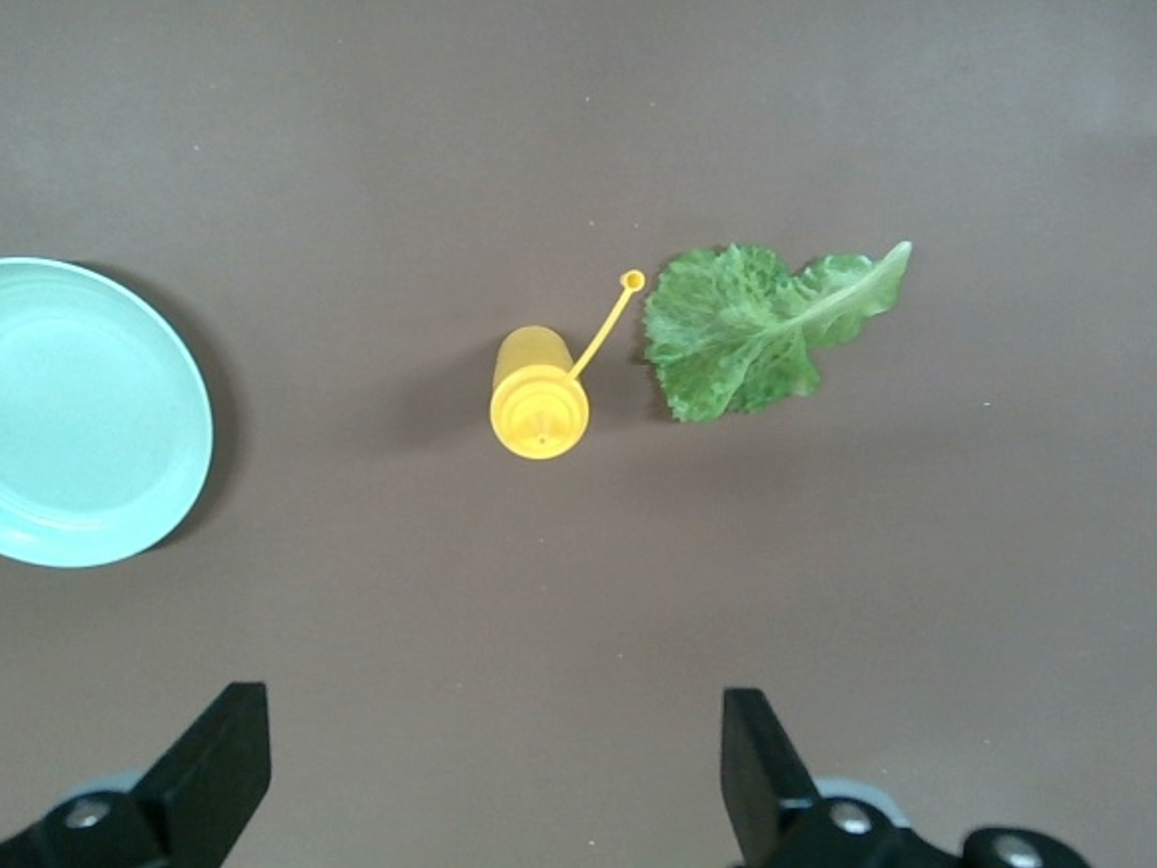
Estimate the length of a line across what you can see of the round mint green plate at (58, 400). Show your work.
Actual size ~ 19.9 cm
Opposite edges: (61, 262), (61, 565)
Size in pixels = 565 - 262 = 303 px
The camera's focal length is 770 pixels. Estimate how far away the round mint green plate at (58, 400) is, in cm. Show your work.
Depth = focal length * actual size / size in pixels = 770 * 19.9 / 303 = 50.6 cm
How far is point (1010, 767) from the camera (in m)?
0.619
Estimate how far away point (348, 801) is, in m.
0.594
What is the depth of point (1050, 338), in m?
0.525
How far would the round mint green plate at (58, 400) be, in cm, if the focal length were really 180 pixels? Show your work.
Depth = focal length * actual size / size in pixels = 180 * 19.9 / 303 = 11.8 cm
